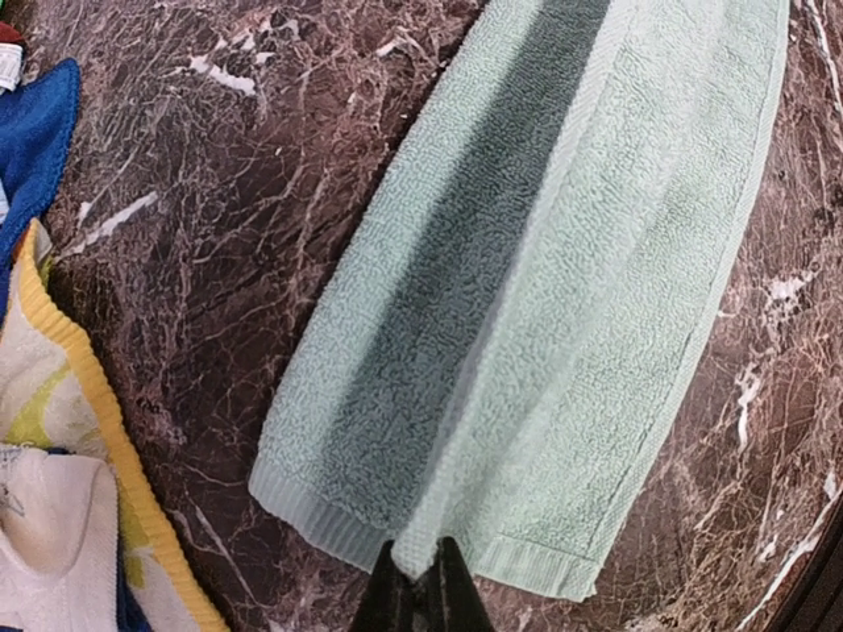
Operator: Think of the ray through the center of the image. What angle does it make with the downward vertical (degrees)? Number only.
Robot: 3
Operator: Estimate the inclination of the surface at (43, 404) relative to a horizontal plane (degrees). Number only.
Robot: 18
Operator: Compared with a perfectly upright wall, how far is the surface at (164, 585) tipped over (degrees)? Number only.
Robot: 86
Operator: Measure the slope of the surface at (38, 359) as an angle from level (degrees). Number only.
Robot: 49
